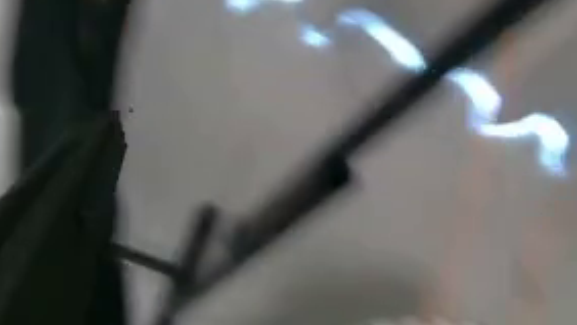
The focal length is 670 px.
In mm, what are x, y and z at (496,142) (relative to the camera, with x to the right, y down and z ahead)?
(444, -44, 1402)

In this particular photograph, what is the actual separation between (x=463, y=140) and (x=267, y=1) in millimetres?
496

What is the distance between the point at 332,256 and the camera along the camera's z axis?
3.980 ft

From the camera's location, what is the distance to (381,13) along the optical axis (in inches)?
53.44

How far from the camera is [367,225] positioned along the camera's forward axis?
1.25 meters

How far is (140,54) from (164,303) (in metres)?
0.46

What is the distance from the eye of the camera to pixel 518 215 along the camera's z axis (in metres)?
1.37

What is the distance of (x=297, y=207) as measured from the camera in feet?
1.66

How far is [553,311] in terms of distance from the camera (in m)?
1.33

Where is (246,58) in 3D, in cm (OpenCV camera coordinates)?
(-7.9, -20.2, 128.7)

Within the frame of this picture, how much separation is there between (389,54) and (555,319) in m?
0.64

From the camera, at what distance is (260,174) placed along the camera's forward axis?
122.3 cm

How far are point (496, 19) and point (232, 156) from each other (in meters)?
0.95

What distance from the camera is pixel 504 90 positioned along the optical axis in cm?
141.8

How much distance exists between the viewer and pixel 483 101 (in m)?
1.42

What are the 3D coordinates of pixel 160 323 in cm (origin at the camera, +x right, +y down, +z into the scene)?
(-20.0, 25.4, 106.9)
